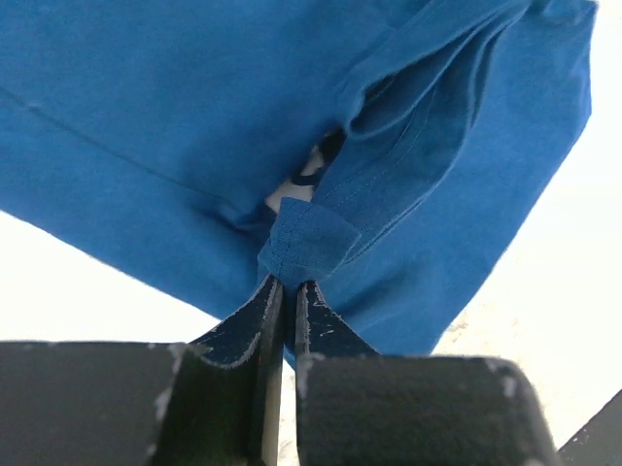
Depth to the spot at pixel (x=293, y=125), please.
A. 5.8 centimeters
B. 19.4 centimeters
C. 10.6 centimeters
B. 19.4 centimeters
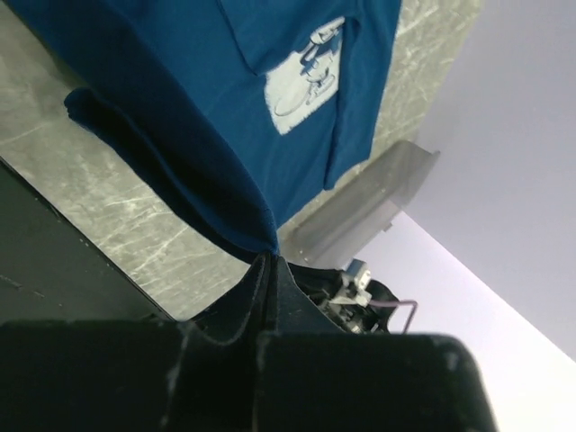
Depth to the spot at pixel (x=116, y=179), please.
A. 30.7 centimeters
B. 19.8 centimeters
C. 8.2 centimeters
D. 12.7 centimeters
A. 30.7 centimeters
